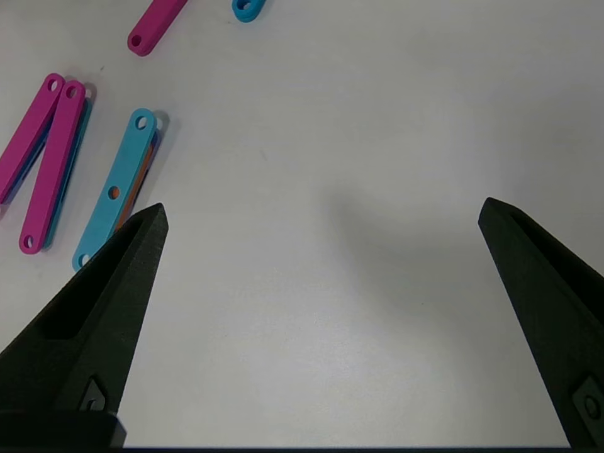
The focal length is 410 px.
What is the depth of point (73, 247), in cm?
29.2
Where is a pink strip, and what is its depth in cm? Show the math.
Position in the image: (72, 98)
Endpoints: (28, 254), (77, 81)
Size in pixels = sqrt((77 - 28)^2 + (254 - 81)^2) = 180 px
True size: about 12.9 cm
Distance = focal length * true size / size in pixels = 410 * 12.9 / 180 = 29.4 cm
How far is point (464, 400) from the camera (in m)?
0.204
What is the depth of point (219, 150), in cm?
26.5
